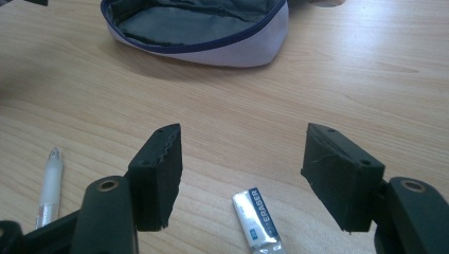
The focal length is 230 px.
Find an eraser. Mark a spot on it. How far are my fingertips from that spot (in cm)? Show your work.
Where the fingertips would meet: pixel (242, 144), depth ≈ 11.2 cm
Eraser: pixel (259, 221), depth ≈ 13.3 cm
Forward = object depth - fingertip depth = 13.3 - 11.2 = 2.1 cm
Right of the fingertips ≈ 1.2 cm
Down from the fingertips ≈ 4.6 cm
Distance = sqrt(forward^2 + right^2 + down^2) = sqrt(2.1^2 + 1.2^2 + 4.6^2) = 5.2 cm
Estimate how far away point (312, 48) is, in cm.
24.6
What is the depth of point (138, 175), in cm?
6.9
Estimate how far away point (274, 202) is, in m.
0.149
